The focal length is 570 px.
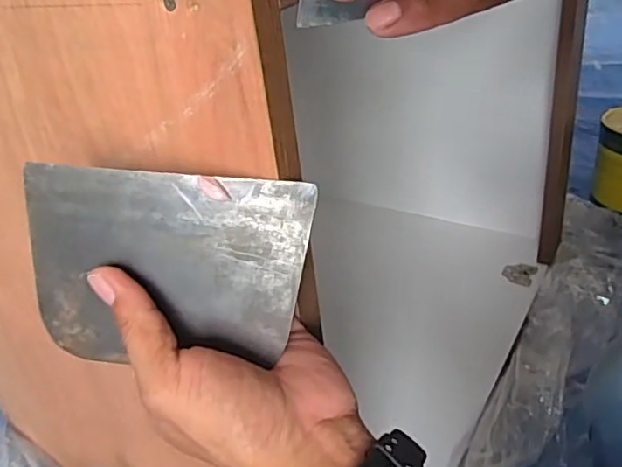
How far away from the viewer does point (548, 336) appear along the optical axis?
88.4cm

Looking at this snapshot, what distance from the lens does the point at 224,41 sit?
0.24 m

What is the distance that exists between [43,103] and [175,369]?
0.676 feet

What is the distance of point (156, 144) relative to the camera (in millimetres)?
307

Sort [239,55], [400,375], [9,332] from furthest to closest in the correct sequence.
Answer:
1. [400,375]
2. [9,332]
3. [239,55]

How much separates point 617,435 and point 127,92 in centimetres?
37.5

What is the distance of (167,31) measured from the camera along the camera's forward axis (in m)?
0.26

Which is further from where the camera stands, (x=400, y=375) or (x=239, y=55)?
(x=400, y=375)

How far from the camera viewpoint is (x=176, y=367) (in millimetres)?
251

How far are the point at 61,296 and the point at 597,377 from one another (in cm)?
36.2

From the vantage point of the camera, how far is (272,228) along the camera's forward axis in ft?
0.90

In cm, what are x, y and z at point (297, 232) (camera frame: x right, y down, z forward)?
(-0.8, -0.2, 27.5)

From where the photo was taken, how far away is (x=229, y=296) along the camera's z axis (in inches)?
11.14

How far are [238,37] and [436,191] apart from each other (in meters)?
0.91

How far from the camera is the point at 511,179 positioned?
3.455ft

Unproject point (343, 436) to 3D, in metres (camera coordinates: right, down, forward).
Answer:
(0.013, 0.088, 0.261)

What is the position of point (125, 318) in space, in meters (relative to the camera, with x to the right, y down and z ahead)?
(-0.087, 0.039, 0.264)

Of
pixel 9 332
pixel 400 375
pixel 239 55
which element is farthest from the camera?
pixel 400 375

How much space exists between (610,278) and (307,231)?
84.3 cm

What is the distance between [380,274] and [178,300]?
0.77 m

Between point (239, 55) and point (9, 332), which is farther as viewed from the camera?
point (9, 332)

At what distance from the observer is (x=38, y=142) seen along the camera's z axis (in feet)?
1.23
